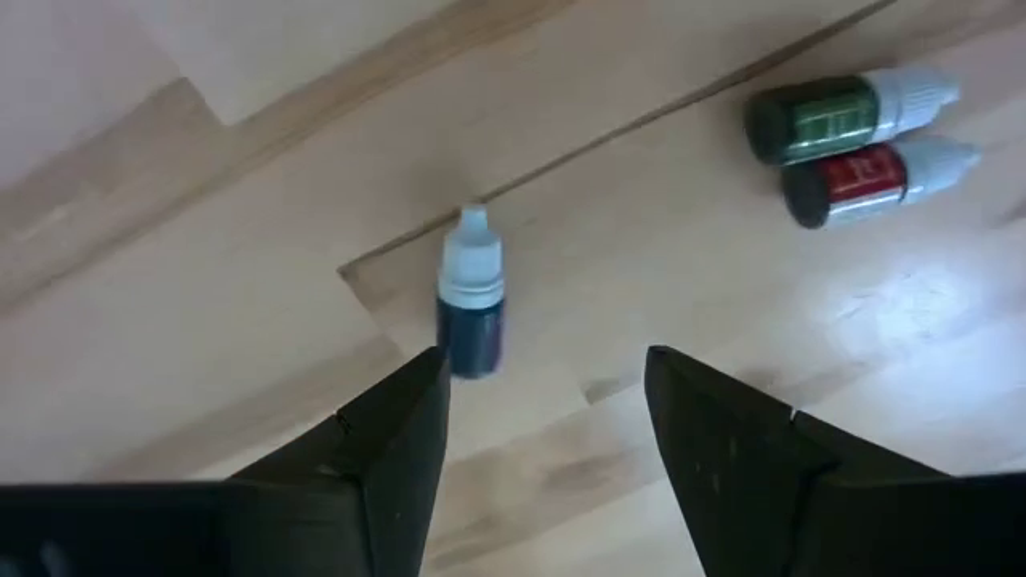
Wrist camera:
In image terms, the vertical direction the small bottle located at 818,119 must move to reach the white cap located at 472,282 is down.
Which way the small bottle moves to reach the white cap located at 472,282, left or right in the image: left.
